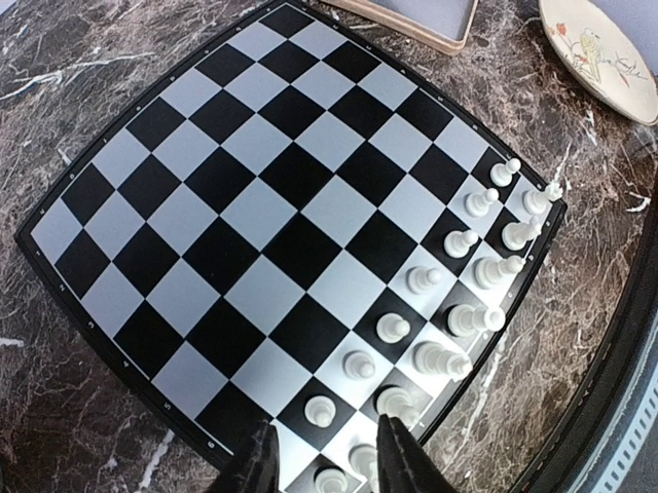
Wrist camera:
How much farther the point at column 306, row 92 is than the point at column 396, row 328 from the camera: five centimetres.
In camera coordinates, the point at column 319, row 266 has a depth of nineteen centimetres.
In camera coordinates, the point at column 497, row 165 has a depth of twenty-one centimetres.
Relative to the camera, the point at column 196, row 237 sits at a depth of nineteen centimetres.
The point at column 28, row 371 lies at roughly seventeen centimetres from the camera.
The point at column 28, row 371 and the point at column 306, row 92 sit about twenty-seven centimetres from each other.
